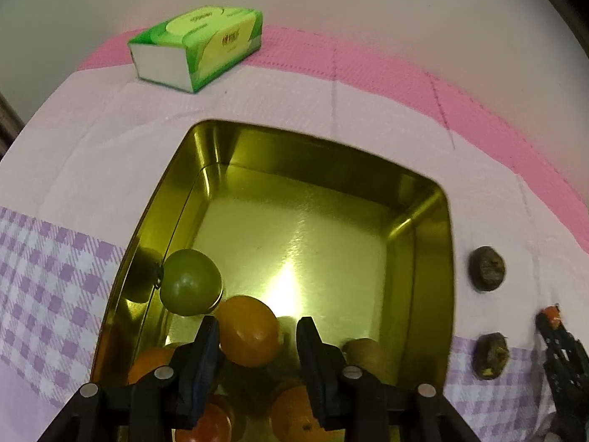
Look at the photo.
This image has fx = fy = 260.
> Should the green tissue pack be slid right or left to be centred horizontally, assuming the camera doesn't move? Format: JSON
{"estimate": "right"}
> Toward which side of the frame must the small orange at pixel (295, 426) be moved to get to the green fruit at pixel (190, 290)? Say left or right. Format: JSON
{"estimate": "left"}
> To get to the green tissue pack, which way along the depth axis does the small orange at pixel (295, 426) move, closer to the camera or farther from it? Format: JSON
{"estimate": "farther"}
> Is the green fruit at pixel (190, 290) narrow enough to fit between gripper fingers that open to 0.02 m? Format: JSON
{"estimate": false}
